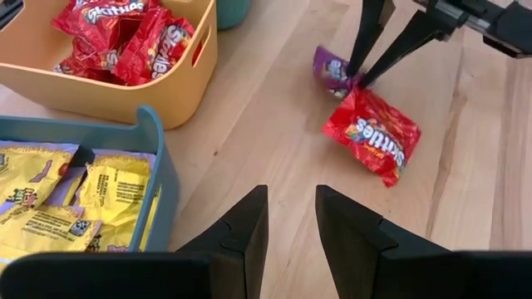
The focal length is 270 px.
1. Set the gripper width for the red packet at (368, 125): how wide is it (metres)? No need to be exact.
0.07 m
